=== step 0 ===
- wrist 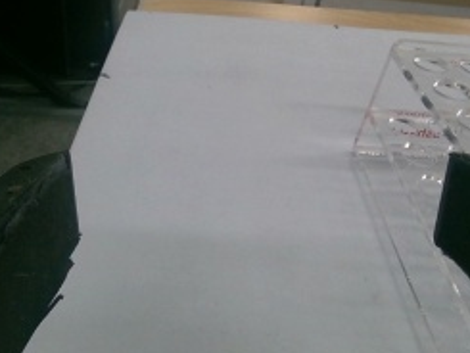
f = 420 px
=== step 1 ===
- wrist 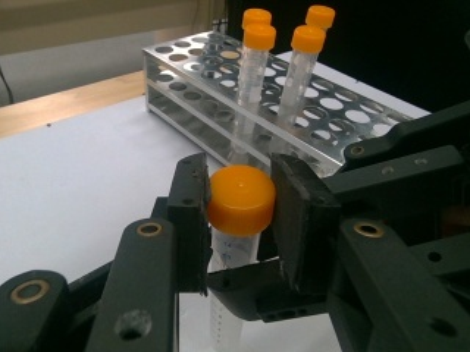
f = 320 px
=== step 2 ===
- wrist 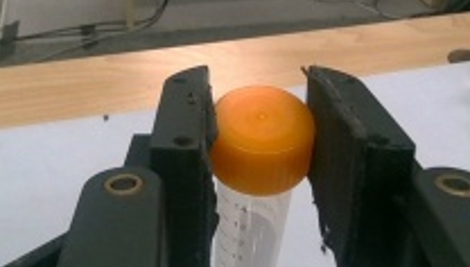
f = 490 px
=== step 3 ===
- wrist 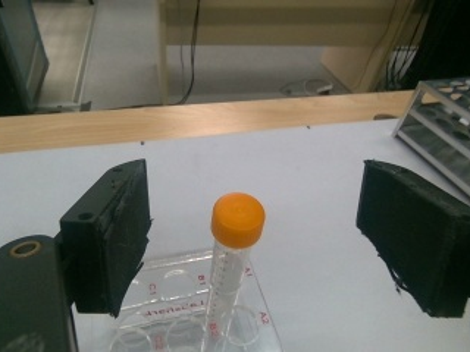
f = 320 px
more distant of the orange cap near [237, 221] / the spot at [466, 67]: the spot at [466, 67]
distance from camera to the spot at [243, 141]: 36 cm
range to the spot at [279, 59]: 227 cm
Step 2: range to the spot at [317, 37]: 49 cm
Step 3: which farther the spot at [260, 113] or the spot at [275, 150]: the spot at [260, 113]
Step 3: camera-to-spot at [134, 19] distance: 262 cm
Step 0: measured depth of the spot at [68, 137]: 126 cm
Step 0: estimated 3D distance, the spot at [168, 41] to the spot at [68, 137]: 103 cm
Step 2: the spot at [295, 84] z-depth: 43 cm
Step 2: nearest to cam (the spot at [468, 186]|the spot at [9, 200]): the spot at [468, 186]
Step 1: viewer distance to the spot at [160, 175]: 28 cm
